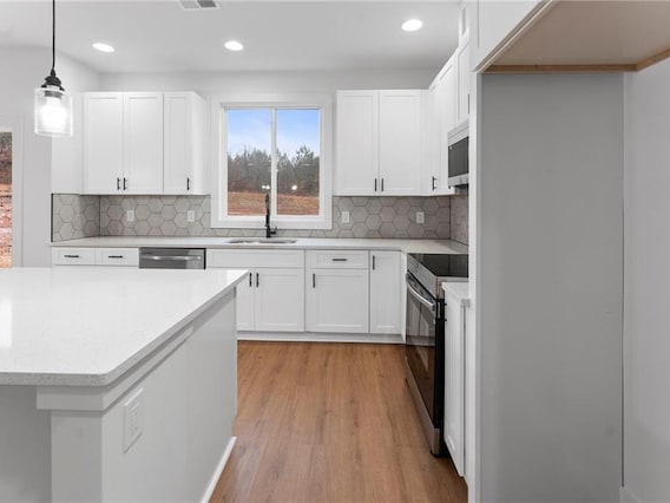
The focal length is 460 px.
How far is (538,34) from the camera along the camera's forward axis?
135 cm

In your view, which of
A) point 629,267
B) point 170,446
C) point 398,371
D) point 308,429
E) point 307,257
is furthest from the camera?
point 307,257

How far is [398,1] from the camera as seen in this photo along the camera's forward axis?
10.2 ft

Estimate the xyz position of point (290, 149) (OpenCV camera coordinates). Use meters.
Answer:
(-0.46, -1.06, 4.80)

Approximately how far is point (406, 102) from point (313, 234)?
5.15ft

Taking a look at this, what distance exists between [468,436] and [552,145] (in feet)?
3.78

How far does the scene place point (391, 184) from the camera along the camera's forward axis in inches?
170

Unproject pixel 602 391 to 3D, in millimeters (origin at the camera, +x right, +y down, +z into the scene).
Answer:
(989, 517, 1709)

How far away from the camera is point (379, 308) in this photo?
13.4 ft

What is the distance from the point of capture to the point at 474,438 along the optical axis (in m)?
1.74

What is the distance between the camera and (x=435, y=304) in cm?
219

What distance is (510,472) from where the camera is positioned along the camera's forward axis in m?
1.75

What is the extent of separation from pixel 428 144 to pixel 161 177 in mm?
2550

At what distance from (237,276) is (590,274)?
147 cm

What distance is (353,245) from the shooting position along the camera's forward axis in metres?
4.12

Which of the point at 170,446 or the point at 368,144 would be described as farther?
the point at 368,144

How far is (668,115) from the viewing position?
145 centimetres

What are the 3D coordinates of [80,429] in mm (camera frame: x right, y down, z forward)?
(-521, 364, 947)

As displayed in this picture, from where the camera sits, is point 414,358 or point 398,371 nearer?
point 414,358

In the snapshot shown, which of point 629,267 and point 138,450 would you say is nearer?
point 138,450

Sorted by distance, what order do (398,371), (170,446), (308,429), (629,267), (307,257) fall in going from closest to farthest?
1. (170,446)
2. (629,267)
3. (308,429)
4. (398,371)
5. (307,257)

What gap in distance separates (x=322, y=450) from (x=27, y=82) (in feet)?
13.2

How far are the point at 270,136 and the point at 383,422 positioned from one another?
3.23 m
